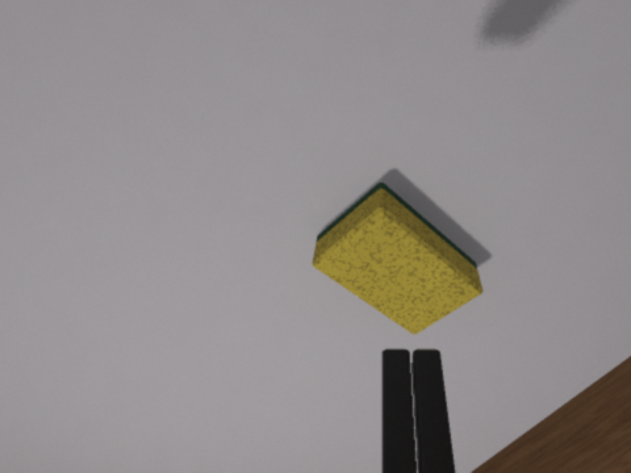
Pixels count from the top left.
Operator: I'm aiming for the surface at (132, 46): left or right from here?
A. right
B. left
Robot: B
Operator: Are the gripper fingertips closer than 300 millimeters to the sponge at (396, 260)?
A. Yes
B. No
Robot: A
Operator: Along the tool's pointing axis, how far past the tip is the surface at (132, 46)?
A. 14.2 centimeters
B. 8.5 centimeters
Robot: A
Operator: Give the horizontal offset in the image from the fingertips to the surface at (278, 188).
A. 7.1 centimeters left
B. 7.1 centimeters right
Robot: A
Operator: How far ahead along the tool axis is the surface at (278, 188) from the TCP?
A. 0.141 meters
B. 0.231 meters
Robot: A
